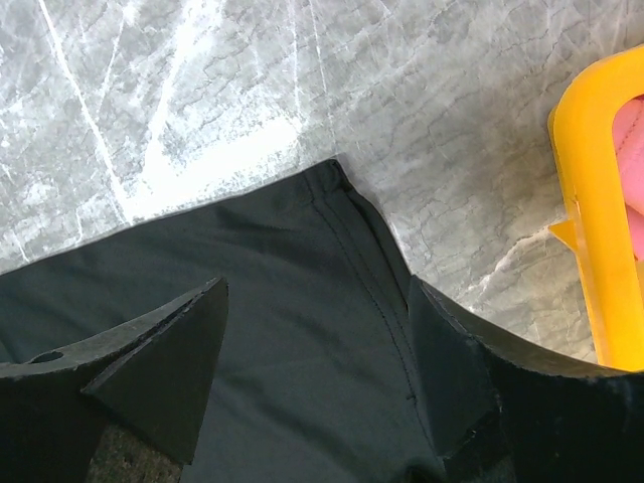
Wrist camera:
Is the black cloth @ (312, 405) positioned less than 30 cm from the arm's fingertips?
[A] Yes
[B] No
A
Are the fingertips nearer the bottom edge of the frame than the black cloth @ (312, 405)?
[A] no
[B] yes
A
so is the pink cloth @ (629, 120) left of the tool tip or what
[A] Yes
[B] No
B
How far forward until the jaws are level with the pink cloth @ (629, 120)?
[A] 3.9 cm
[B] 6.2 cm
A
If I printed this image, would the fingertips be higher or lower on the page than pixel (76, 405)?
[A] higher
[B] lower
A
